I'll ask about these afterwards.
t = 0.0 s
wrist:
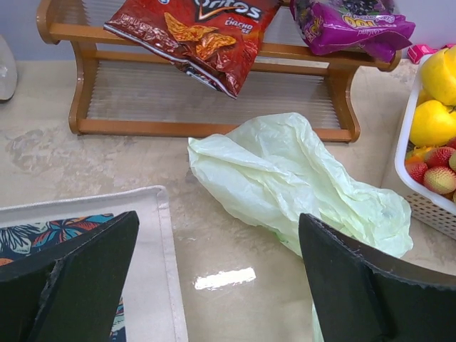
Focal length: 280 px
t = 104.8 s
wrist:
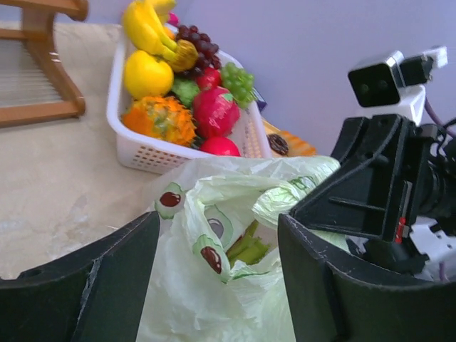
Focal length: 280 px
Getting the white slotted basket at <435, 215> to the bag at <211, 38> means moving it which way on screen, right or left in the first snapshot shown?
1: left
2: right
1
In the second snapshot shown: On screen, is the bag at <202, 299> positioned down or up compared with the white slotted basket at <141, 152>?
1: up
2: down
2
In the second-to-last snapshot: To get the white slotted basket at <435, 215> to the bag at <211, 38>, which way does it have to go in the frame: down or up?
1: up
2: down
1
